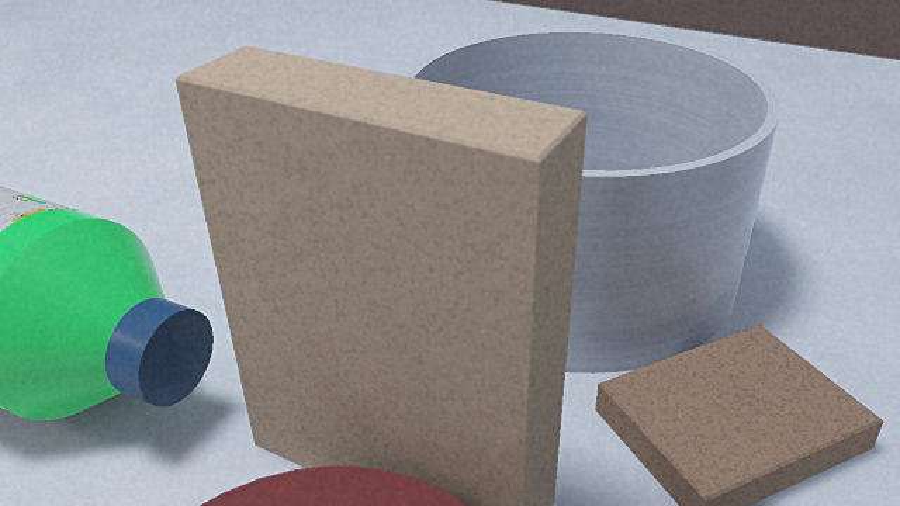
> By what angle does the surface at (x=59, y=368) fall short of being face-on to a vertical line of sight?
85 deg
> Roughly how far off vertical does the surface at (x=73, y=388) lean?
15 deg
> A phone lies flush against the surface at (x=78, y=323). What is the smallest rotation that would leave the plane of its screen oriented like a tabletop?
53 deg
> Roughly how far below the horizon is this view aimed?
34 deg
